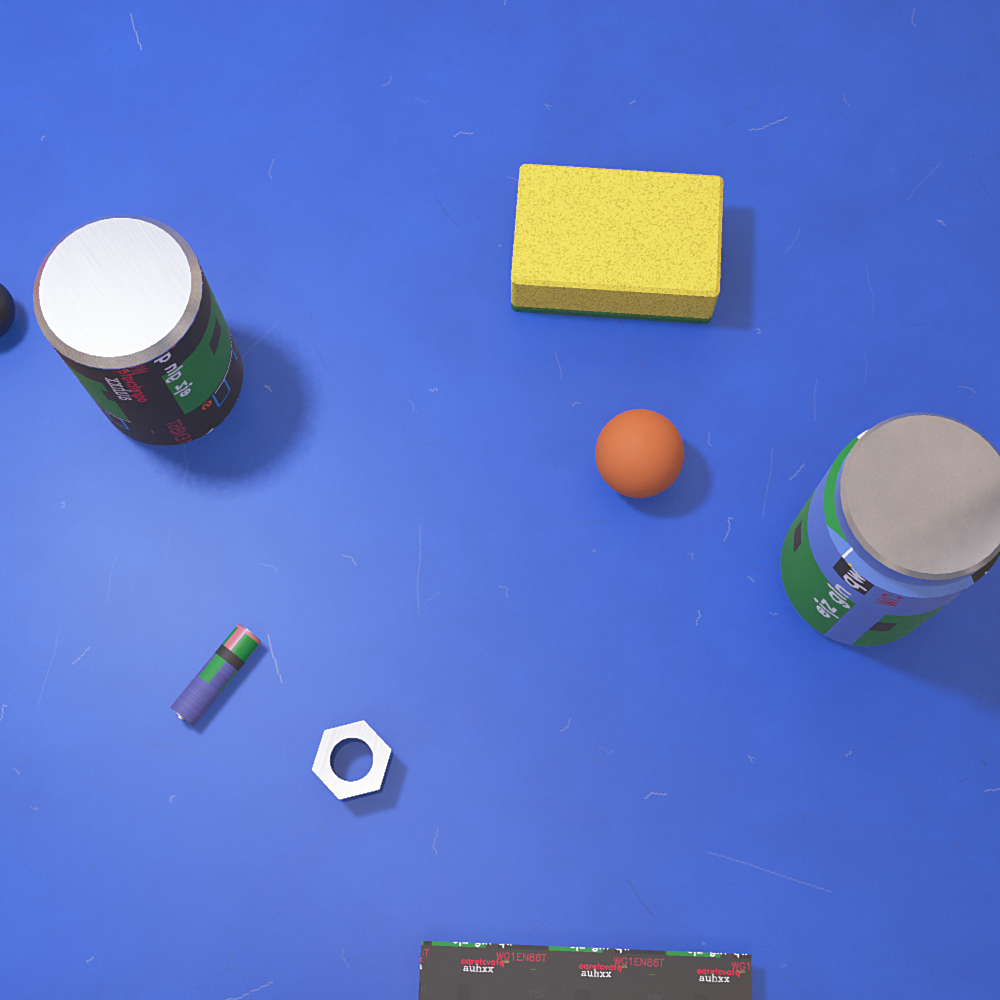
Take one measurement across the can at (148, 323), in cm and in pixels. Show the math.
Real span ~ 7.2 cm
Opposite edges: (78, 378), (206, 280)
Apparent span = sqrt((206 - 78)**2 + (378 - 280)**2) = 161 px
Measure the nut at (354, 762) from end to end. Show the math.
Real span ~ 3.9 cm
Opposite edges: (324, 730), (381, 791)
Apparent span = sqrt((381 - 324)**2 + (791 - 730)**2) = 83 px
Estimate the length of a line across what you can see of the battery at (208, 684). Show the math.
Real span ~ 5.1 cm
Opposite edges: (180, 719), (250, 632)
Apparent span = sqrt((250 - 180)**2 + (719 - 632)**2) = 112 px
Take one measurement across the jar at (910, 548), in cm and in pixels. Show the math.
Real span ~ 7.4 cm
Opposite edges: (838, 455), (950, 600)
Apparent span = sqrt((950 - 838)**2 + (600 - 455)**2) = 183 px
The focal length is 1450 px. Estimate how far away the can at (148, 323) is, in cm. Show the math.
Distance = focal length * real span / apparent span = 1450 * 7.2 / 161 = 64.8 cm
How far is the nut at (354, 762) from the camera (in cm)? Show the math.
Distance = focal length * real span / apparent span = 1450 * 3.9 / 83 = 68.1 cm
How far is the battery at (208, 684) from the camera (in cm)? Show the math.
Distance = focal length * real span / apparent span = 1450 * 5.1 / 112 = 66.0 cm
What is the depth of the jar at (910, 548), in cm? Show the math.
Distance = focal length * real span / apparent span = 1450 * 7.4 / 183 = 58.6 cm
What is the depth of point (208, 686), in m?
0.677
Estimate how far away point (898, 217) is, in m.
0.760
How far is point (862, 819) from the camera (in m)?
0.671
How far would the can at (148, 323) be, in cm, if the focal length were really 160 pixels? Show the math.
Distance = focal length * real span / apparent span = 160 * 7.2 / 161 = 7.2 cm
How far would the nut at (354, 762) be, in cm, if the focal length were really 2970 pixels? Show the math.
Distance = focal length * real span / apparent span = 2970 * 3.9 / 83 = 139.6 cm
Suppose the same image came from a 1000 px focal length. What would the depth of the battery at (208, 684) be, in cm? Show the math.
Distance = focal length * real span / apparent span = 1000 * 5.1 / 112 = 45.5 cm
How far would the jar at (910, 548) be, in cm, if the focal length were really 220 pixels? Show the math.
Distance = focal length * real span / apparent span = 220 * 7.4 / 183 = 8.9 cm
